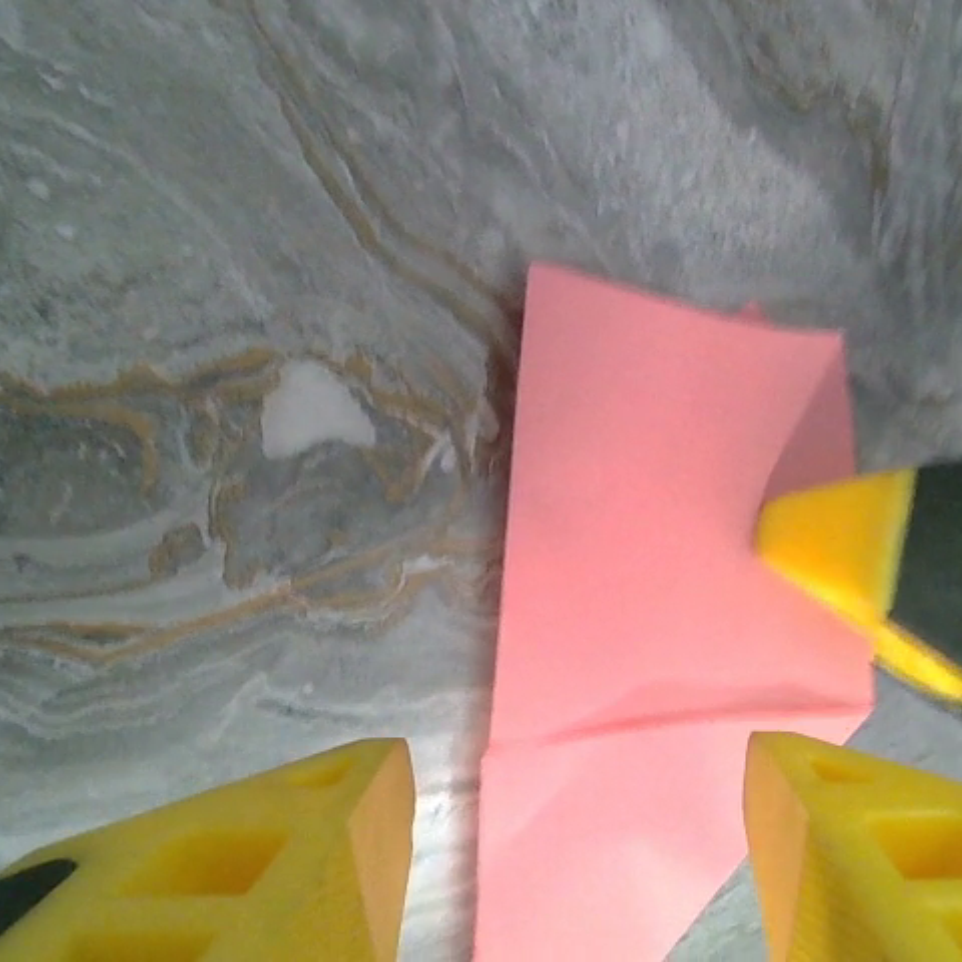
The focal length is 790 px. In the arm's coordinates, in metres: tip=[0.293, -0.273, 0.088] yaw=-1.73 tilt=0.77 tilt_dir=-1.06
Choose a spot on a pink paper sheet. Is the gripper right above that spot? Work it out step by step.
Pink paper sheet: pixel (654, 642)
Where the gripper would land: (345, 666)
Error right in the picture: about 0.073 m
Error up in the picture: about -0.003 m
Picture right, in the arm's axes = (cos(yaw), sin(yaw)) = (cos(-1.73), sin(-1.73)) = (-0.159, -0.987)
Picture up, in the arm's axes = (-sin(yaw), cos(yaw)) = (0.987, -0.159)
Move = error right * picture right + error up * picture up = 0.073 * (-0.159, -0.987) + (-0.003) * (0.987, -0.159) = (-0.015, -0.072) m
New position = tip + move = (0.293, -0.273) + (-0.015, -0.072) = (0.278, -0.345) m
Length of the move = sqrt((-0.015)^2 + (-0.072)^2) = 0.074 m
Lined up (within 0.02 m)? 0.074 >= 0.02, so no
